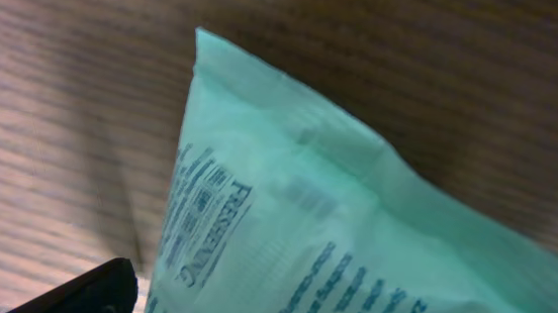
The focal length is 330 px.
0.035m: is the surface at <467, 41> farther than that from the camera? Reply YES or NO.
YES.

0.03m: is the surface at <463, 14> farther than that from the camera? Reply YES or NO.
YES.

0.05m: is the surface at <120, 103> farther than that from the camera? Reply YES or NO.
YES.

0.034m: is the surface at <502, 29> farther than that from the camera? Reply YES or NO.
YES.

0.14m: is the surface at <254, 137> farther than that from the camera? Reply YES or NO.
NO.

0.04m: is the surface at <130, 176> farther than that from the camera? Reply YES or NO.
YES.

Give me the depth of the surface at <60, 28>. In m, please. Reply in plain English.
The surface at <60, 28> lies at roughly 0.08m from the camera.

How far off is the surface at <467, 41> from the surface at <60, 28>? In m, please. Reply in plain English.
The distance of the surface at <60, 28> from the surface at <467, 41> is about 0.10m.

